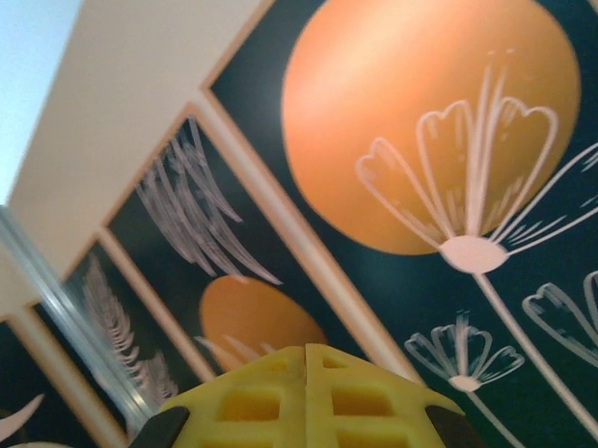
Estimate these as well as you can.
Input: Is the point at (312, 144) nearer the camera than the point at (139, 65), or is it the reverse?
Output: The point at (312, 144).
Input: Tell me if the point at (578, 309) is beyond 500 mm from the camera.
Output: No.
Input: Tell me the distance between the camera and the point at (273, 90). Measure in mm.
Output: 407 mm.
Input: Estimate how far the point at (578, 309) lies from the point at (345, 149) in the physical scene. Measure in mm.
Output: 259 mm.
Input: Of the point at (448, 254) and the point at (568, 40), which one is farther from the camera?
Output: The point at (448, 254).
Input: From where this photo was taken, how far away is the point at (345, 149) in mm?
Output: 392 mm.
